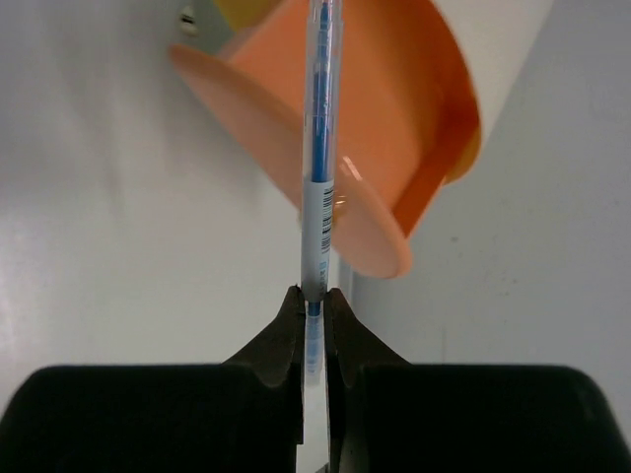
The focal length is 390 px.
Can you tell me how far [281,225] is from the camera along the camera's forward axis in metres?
0.48

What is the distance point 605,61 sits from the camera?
37.6 centimetres

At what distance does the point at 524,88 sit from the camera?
16.94 inches

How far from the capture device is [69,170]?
12.05 inches

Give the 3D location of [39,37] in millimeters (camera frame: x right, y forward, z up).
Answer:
(-203, 276, 146)

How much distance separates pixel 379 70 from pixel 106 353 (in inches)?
13.37

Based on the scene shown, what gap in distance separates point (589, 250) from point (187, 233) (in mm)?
423

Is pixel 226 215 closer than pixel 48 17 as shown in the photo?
No

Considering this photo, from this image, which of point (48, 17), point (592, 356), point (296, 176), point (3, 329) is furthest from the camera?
point (592, 356)

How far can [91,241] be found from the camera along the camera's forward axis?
32.8cm

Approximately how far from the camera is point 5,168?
0.912 ft

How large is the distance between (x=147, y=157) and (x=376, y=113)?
0.21 meters

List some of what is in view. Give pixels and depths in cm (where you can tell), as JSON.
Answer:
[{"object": "small metal knob", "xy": [187, 17], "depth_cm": 34.2}, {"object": "thin blue pen", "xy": [318, 148], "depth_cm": 11.3}, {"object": "yellow-orange drawer", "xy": [242, 10]}]

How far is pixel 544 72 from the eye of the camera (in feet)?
1.36

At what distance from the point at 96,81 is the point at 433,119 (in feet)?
0.90

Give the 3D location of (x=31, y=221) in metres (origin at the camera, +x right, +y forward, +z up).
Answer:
(-0.225, 0.295, 0.016)

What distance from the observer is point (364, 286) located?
2.084 feet

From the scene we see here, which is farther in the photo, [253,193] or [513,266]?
[513,266]
